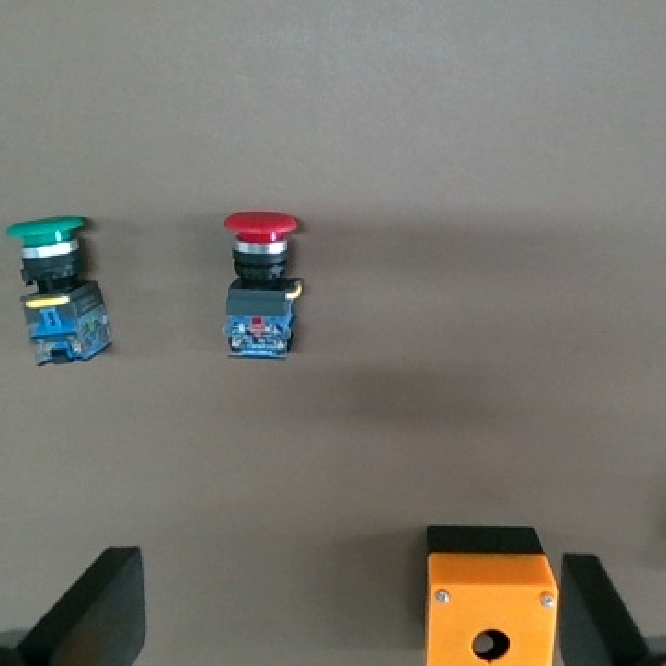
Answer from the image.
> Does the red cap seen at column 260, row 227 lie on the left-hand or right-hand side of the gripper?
left
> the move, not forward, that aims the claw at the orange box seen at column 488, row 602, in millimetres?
59 millimeters to the right and 130 millimeters down, then it's aligned.
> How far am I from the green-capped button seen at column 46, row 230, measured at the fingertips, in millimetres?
294 millimeters from the fingertips.
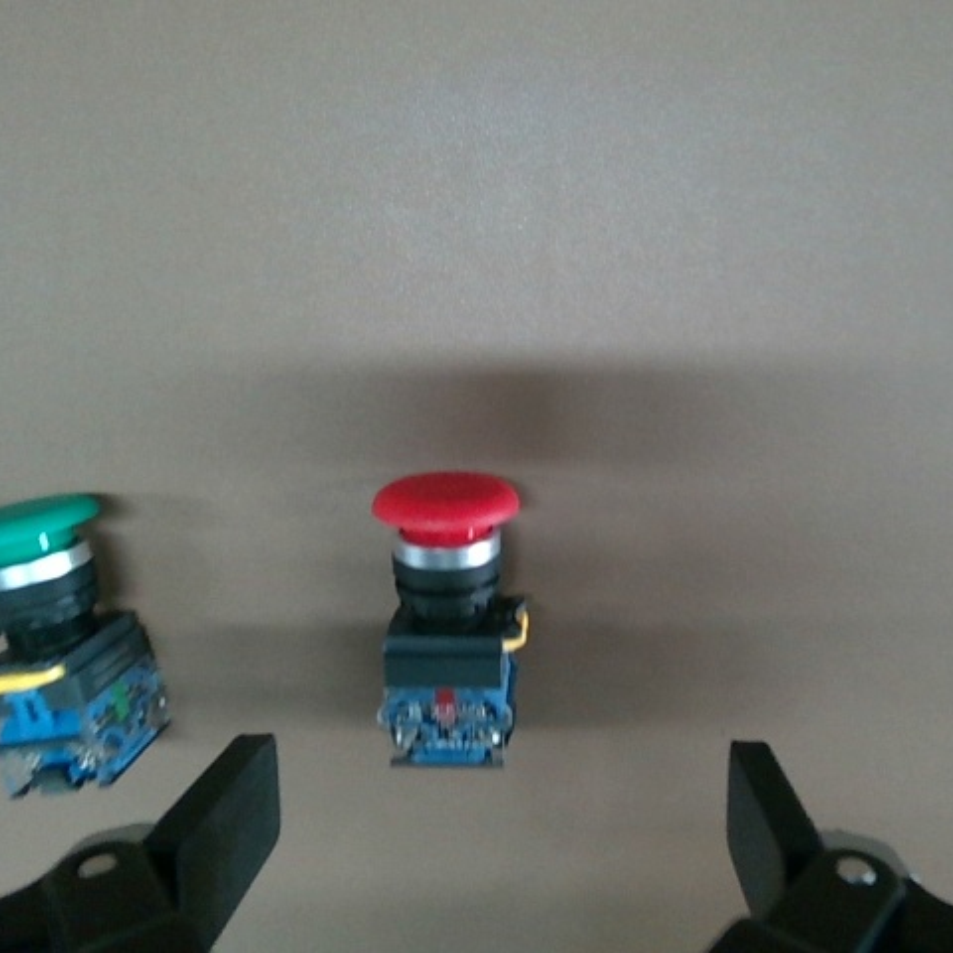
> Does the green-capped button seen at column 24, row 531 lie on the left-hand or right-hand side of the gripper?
left
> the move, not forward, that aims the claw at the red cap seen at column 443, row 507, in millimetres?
19 millimeters to the left and 48 millimeters up, then it's aligned.
